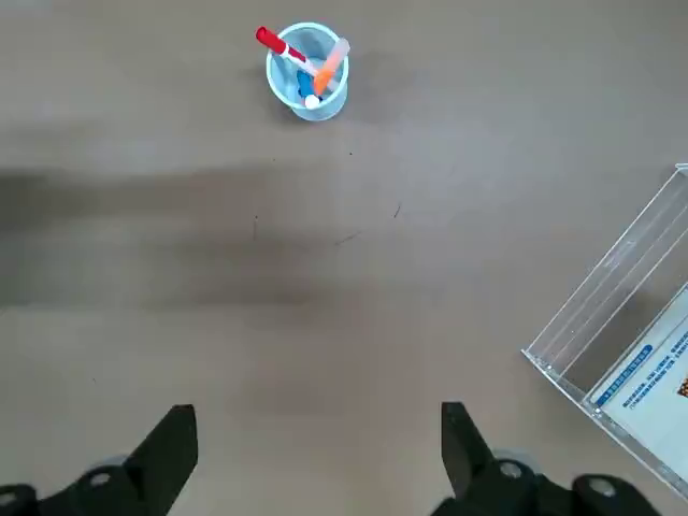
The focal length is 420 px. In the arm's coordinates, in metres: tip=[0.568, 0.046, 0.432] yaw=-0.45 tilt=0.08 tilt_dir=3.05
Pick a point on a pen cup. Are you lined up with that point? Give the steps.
Pen cup: at (307, 70)
Spot straight below the gripper: (363, 255)
Error right in the picture ≈ -0.059 m
Error up in the picture ≈ 0.223 m
Picture right, in the arm's axes = (cos(yaw), sin(yaw)) = (cos(-0.45), sin(-0.45)) = (0.900, -0.435)
Picture up, in the arm's axes = (-sin(yaw), cos(yaw)) = (0.435, 0.900)
Move = error right × picture right + error up × picture up = -0.059 × (0.900, -0.435) + 0.223 × (0.435, 0.900) = (0.044, 0.226) m
Goal = tip + move = (0.568, 0.046) + (0.044, 0.226) = (0.612, 0.272) m
Distance to move = √(0.044² + 0.226²) = 0.230 m
Lined up (within 0.02 m)? 0.230 ≥ 0.02, so no
